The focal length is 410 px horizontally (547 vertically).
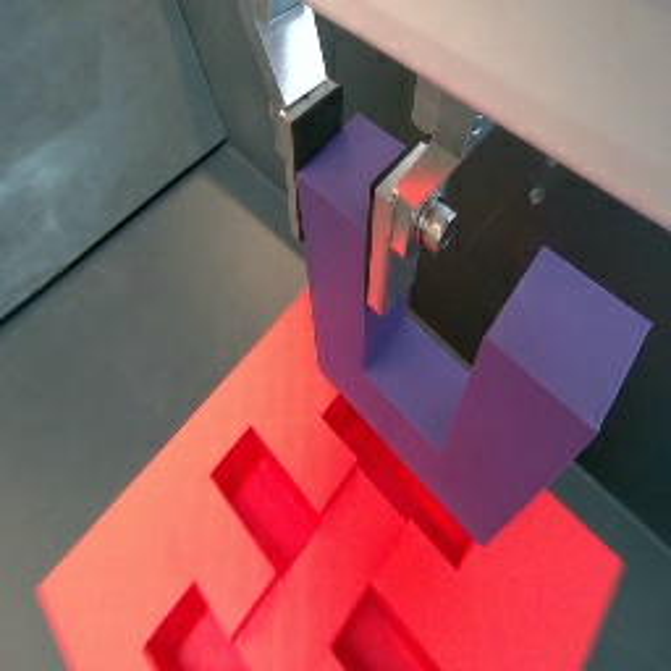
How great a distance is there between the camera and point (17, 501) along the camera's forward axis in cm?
30.4

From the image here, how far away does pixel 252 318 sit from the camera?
0.364 meters

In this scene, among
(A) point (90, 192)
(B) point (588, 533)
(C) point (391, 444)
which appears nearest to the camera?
(C) point (391, 444)

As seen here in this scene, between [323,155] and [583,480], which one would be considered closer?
[323,155]

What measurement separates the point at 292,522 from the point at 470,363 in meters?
0.170

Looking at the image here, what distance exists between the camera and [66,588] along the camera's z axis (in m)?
0.226

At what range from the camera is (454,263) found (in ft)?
1.019

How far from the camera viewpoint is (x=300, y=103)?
13.2cm

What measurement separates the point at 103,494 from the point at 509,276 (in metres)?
0.318

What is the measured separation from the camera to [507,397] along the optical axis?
11.6 centimetres

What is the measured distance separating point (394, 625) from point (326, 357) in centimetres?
13.4

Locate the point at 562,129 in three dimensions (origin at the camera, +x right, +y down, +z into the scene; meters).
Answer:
(0.037, -0.024, 0.064)

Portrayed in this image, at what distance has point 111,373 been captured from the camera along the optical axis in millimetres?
346

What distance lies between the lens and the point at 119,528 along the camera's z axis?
9.43 inches

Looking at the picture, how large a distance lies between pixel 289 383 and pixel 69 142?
0.992ft

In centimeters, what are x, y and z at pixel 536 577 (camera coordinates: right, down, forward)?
(11.2, 9.8, 21.9)

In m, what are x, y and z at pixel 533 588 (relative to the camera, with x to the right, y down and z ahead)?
(0.110, 0.102, 0.217)

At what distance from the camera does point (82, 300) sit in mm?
381

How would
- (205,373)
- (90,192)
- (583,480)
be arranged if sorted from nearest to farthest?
1. (583,480)
2. (205,373)
3. (90,192)

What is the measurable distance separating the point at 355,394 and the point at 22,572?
0.853 feet

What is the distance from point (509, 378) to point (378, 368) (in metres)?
0.079

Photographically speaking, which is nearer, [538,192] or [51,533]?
[538,192]

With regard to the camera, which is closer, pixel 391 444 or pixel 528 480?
pixel 528 480
